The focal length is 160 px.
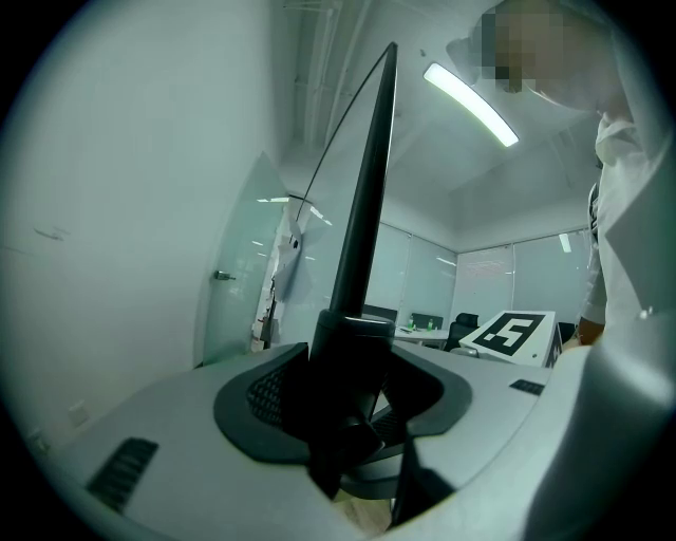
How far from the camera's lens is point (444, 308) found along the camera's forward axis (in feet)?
8.194

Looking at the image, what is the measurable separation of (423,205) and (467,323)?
206.1cm

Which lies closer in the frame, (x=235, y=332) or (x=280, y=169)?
(x=235, y=332)

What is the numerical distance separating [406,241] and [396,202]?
67.9 centimetres

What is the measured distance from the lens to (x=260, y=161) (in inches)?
53.91

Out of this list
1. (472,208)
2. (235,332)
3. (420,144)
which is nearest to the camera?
(235,332)

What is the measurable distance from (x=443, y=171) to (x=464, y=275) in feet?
6.205

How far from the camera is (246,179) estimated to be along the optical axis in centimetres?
130.4

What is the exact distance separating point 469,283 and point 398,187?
6.867 ft

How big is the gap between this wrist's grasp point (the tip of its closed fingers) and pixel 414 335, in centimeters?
212.8

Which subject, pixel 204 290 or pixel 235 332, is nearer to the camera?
pixel 204 290

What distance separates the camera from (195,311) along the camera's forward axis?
3.341 ft

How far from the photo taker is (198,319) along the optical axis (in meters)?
1.046

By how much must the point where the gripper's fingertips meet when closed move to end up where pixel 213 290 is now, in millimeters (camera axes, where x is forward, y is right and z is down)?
(1080, -1116, 157)

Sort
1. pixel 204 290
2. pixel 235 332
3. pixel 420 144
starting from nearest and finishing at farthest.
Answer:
pixel 204 290 < pixel 235 332 < pixel 420 144

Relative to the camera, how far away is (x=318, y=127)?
1914 millimetres

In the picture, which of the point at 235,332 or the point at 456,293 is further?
the point at 456,293

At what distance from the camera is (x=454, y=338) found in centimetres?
171.4

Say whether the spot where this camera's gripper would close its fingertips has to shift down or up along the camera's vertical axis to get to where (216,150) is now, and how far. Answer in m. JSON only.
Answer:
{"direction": "up", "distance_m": 0.869}

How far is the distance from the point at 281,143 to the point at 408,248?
8.084ft

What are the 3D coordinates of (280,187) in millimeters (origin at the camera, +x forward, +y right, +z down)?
(1898, -770, -1037)

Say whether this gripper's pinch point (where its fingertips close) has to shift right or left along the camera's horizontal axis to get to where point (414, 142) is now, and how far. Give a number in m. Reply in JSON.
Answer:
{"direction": "right", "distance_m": 1.125}

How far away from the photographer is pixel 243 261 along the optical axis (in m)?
1.541

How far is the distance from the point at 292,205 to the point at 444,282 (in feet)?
9.305

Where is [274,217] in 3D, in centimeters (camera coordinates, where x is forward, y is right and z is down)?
(193.5, -84.4, -64.0)

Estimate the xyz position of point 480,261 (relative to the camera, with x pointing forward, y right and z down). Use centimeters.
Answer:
(219.8, 240.8, -8.2)

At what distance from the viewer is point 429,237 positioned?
254.0 cm
